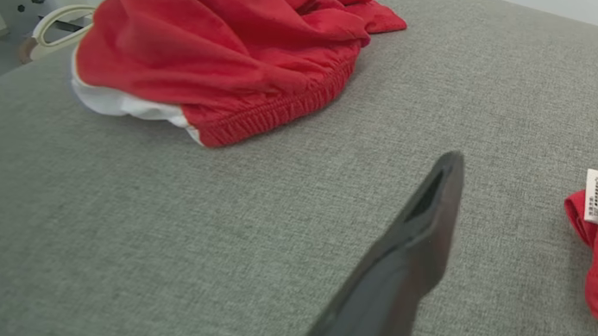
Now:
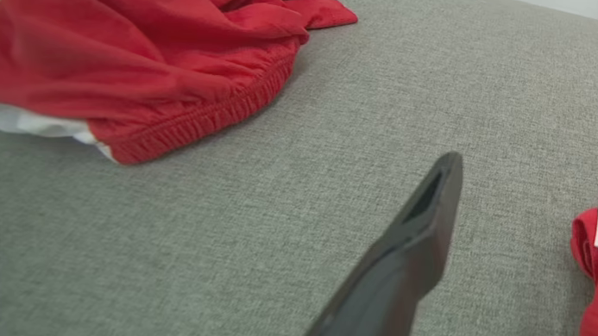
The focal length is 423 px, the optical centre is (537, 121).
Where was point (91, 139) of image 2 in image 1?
[184, 122]
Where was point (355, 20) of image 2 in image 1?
[405, 26]
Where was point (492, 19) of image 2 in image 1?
[527, 30]
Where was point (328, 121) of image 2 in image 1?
[385, 116]
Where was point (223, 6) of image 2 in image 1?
[297, 10]
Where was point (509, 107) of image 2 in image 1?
[547, 111]
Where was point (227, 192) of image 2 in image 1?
[300, 175]
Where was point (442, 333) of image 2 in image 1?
[492, 307]
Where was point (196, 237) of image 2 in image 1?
[274, 213]
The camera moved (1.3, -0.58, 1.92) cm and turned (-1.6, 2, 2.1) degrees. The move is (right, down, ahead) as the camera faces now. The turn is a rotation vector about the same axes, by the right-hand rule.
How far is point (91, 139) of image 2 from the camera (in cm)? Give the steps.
Same point in image 1: (184, 122)
Lens distortion: too large to triangulate
Depth by eye ≈ 15.8 cm
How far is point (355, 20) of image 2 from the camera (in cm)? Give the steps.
Same point in image 1: (405, 26)
Lens distortion: small
Without the rotation = (405, 26) rotated by (1.6, -2, -2.1) degrees = (384, 18)
Shift in x = 384 - 355 = 29 px
Pixels from centre = 384 - 537 = -153 px
Depth = (focal length × move right - pixels from centre × move ahead) / shift = (423 × 1.3 - (-153) × 1.92) / 29 = (549.9 - (-293.76)) / 29 = 843.66 / 29 = 29.1 cm
